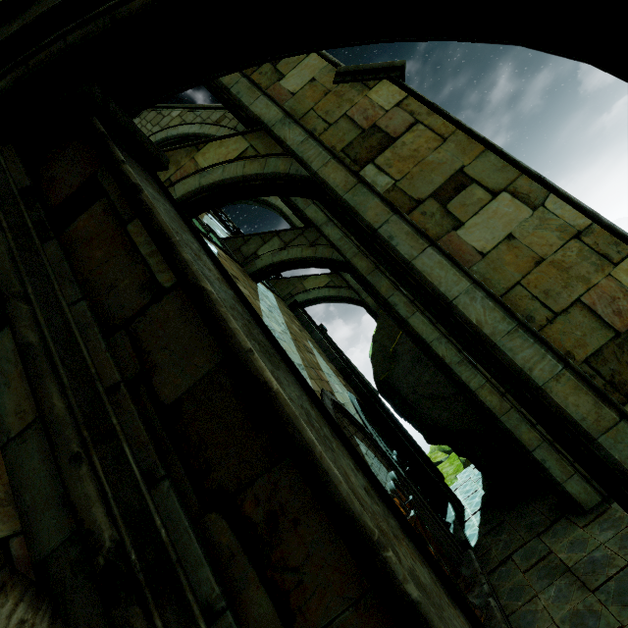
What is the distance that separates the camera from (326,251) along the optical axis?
34.5ft

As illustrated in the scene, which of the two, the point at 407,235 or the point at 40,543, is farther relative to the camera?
the point at 407,235

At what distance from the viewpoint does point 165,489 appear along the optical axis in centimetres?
122

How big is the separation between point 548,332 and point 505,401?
4.34 meters

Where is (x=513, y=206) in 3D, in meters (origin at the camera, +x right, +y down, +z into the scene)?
(3.24, -1.74, 5.10)

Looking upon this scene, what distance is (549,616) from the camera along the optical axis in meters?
5.55

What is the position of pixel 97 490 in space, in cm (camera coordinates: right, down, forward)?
(-78, 64, 113)

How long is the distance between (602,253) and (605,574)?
5.55 metres

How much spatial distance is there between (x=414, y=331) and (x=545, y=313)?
14.9 feet

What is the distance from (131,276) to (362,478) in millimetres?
1488

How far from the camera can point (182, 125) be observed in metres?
13.8

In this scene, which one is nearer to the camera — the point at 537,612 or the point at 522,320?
the point at 522,320

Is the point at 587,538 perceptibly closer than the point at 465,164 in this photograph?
No

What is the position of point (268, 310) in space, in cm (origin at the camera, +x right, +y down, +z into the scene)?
(-136, -10, 938)

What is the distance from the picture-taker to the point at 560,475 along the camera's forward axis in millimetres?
7391

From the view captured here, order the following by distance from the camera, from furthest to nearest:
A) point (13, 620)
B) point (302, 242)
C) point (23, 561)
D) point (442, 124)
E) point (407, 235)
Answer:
point (302, 242), point (442, 124), point (407, 235), point (23, 561), point (13, 620)

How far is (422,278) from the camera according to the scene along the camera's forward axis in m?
5.15

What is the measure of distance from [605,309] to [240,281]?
25.4 ft

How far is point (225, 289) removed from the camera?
5.89 feet

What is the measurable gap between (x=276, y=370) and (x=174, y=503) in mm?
652

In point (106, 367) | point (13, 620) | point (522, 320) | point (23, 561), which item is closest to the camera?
point (13, 620)

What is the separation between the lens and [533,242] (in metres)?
4.88

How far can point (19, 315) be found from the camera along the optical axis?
1399 mm
